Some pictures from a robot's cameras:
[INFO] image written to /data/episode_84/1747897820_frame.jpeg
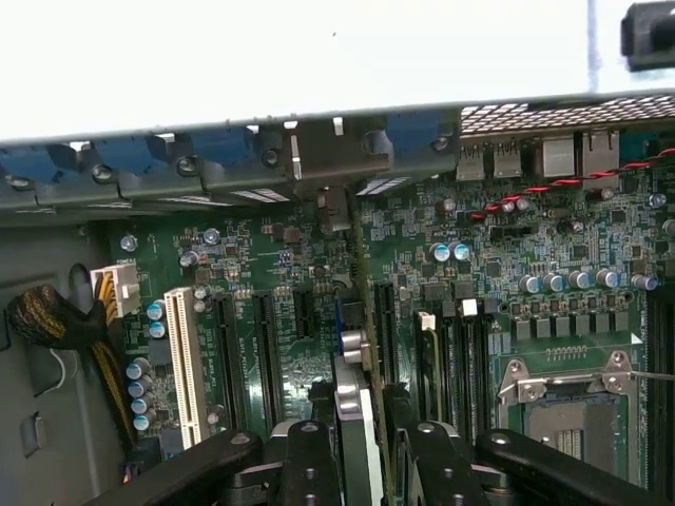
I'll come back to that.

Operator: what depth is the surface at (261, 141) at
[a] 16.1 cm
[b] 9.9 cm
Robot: [b]
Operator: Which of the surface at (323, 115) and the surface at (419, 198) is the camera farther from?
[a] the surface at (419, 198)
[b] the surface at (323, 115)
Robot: [a]
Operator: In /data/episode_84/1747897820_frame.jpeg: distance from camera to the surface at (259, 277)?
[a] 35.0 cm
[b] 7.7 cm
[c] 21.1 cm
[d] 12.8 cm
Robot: [c]
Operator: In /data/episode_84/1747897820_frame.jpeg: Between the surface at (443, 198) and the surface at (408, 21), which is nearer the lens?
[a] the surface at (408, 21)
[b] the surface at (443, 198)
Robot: [a]
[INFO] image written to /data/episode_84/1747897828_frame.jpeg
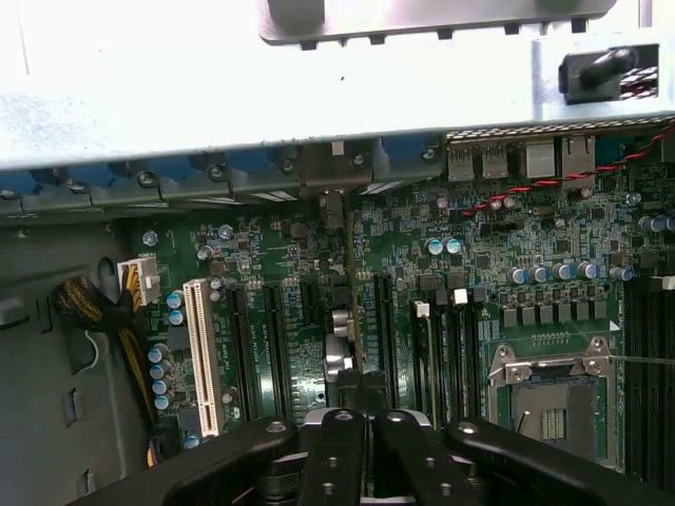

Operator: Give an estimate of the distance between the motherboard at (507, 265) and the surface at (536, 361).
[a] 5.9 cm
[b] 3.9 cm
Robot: [a]
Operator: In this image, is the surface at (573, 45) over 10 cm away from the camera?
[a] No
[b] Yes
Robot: [a]
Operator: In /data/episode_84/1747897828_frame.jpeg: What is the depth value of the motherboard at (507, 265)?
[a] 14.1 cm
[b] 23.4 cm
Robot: [b]
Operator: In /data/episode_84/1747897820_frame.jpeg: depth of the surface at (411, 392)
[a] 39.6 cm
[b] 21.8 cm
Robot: [b]
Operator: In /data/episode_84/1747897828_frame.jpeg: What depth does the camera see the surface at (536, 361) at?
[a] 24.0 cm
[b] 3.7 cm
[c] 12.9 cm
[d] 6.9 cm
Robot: [a]
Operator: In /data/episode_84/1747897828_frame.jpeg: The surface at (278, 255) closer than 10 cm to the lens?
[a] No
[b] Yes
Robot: [a]
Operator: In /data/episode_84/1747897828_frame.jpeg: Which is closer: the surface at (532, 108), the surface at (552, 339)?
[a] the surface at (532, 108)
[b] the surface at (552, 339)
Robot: [a]
